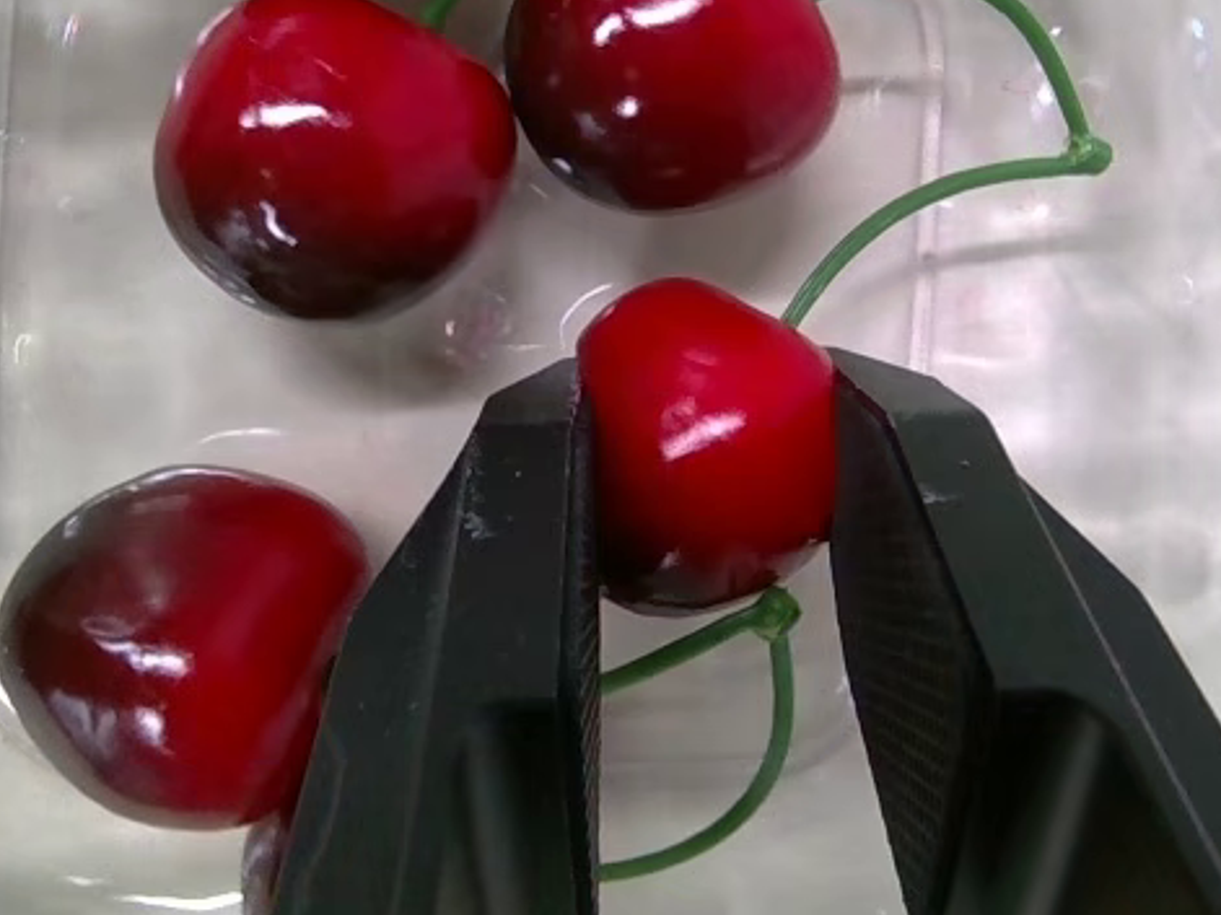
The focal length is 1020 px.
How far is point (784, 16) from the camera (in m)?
0.092
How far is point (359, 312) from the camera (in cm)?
9.3
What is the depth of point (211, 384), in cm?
10.9
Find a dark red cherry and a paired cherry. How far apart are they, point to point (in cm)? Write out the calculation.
Dark red cherry: at (711, 405), depth ~ 8.6 cm
Paired cherry: at (172, 625), depth ~ 8.7 cm
Gap in the image plane ~ 5.0 cm
Depth gap = 8.7 - 8.6 = 0.1 cm
Straight-line distance = sqrt(gap in the image plane**2 + depth gap**2) = sqrt(5.0**2 + 0.1**2) = 5.0 cm
